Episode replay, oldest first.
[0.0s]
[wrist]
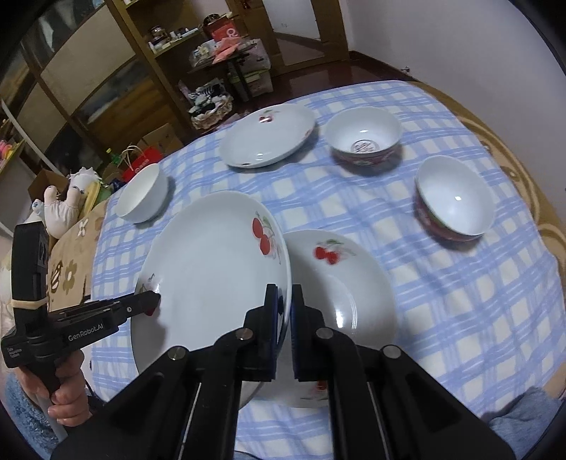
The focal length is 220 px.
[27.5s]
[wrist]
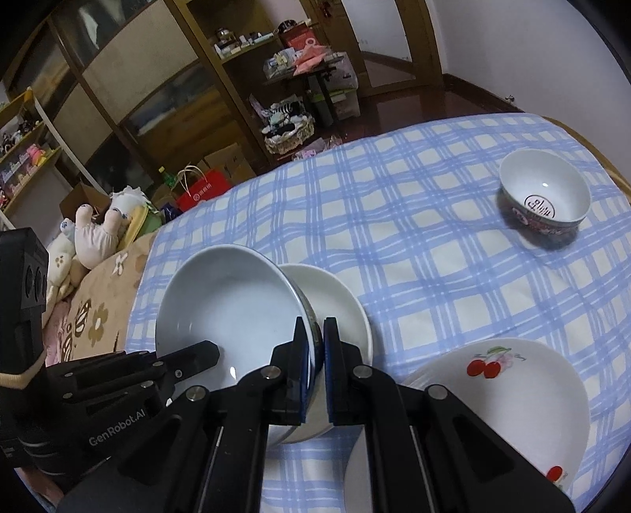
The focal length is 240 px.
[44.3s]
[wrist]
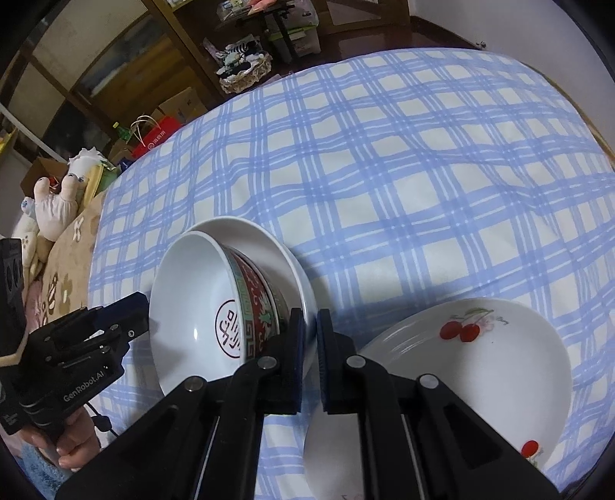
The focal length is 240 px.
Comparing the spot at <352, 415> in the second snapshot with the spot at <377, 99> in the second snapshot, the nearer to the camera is the spot at <352, 415> in the second snapshot.
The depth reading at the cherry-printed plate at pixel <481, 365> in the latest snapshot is eleven centimetres.
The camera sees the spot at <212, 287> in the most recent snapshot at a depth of sixteen centimetres.
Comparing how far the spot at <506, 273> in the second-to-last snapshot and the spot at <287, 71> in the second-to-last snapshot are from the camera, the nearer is the spot at <506, 273> in the second-to-last snapshot.
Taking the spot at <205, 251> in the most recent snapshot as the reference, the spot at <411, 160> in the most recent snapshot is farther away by three centimetres.
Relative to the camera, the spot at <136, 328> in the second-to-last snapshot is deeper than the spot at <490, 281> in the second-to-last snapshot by fifteen centimetres.
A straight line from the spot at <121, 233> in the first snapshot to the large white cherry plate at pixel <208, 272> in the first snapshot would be thirty-eight centimetres long.
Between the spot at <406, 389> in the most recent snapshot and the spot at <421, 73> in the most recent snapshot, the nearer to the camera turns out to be the spot at <406, 389> in the most recent snapshot.
